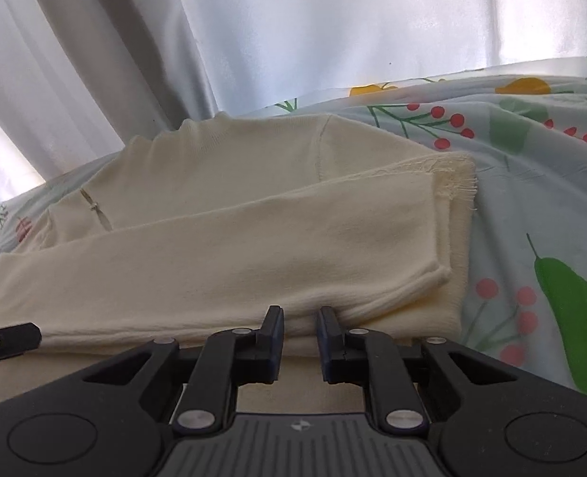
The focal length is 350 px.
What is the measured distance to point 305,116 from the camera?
0.951 feet

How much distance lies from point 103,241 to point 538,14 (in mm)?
480

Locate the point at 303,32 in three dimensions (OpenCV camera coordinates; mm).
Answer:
(10, -214, 325)

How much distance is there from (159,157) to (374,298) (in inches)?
10.57

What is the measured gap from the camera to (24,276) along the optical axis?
27.3 centimetres

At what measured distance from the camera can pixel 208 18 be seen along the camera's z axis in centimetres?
30.5

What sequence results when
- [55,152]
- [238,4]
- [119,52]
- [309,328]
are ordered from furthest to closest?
[55,152] → [119,52] → [238,4] → [309,328]

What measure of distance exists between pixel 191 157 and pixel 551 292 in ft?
0.979

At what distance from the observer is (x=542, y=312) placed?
138 millimetres

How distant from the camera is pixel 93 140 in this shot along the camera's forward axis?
42.5 centimetres

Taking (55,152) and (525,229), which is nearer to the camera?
(525,229)

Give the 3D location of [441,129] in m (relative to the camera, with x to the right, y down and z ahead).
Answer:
(0.111, -0.082, 0.241)

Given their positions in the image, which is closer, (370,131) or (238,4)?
(370,131)

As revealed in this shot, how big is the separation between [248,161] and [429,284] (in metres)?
0.187

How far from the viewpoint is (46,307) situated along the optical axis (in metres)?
0.231

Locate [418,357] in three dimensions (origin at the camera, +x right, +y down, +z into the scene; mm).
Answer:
(31, 30, 82)

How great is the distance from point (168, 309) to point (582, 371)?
0.715ft

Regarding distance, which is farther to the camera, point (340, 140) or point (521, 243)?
point (340, 140)

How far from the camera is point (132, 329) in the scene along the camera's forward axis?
18.5 centimetres

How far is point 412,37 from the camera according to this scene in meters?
0.318

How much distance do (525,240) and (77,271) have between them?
1.029 ft

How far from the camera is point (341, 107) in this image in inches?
12.60

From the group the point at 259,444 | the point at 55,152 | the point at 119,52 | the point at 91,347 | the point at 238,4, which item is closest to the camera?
the point at 259,444
